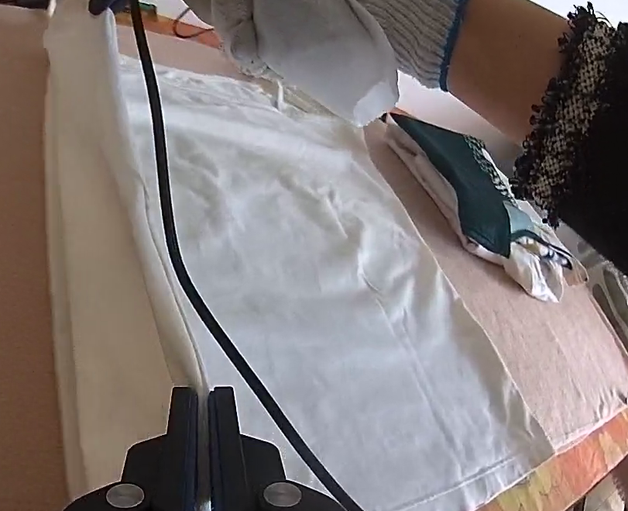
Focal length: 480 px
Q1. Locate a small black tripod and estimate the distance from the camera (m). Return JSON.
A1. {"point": null, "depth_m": null}

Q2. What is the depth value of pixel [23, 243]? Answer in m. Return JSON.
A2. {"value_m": 0.192}

